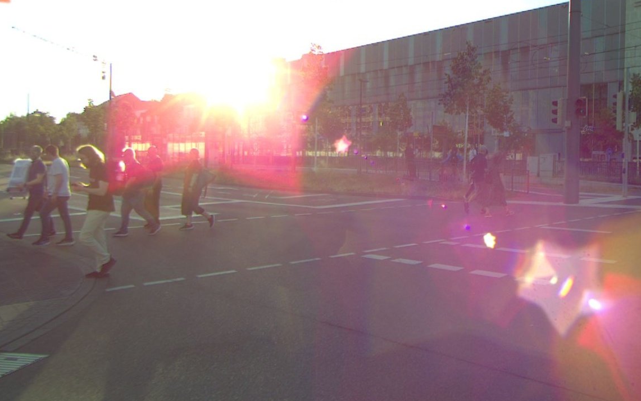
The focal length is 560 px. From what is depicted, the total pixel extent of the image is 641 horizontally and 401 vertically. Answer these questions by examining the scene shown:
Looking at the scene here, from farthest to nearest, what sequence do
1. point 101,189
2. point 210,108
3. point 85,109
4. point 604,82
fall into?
point 85,109, point 604,82, point 210,108, point 101,189

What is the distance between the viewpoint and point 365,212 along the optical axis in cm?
1457

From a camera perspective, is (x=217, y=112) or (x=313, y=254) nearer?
(x=313, y=254)

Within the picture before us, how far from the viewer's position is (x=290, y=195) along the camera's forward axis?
21.0 meters

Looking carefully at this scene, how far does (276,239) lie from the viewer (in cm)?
1043

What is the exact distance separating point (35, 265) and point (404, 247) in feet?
18.0

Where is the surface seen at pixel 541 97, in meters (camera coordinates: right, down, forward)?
(23.68, -10.56, 56.86)

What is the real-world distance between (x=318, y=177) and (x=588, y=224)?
16.2 metres

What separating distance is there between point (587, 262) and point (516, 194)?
1229 centimetres

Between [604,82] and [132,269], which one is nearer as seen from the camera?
[132,269]

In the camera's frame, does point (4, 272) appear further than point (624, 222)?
No

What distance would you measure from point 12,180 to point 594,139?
5274 centimetres

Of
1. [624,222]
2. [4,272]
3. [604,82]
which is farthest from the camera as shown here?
[604,82]

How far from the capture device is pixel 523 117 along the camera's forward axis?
5893cm

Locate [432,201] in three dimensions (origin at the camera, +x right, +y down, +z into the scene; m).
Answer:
(3.50, 0.04, 17.17)

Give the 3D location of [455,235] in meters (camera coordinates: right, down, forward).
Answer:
(2.57, 0.65, 10.38)

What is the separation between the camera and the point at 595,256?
314 inches

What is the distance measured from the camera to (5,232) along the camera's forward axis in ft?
40.6

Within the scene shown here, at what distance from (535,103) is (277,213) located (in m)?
50.3

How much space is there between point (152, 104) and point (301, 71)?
66.7 ft

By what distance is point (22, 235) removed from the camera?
37.4ft

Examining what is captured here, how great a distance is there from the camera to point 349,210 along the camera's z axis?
50.6ft

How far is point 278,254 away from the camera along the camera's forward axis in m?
9.04
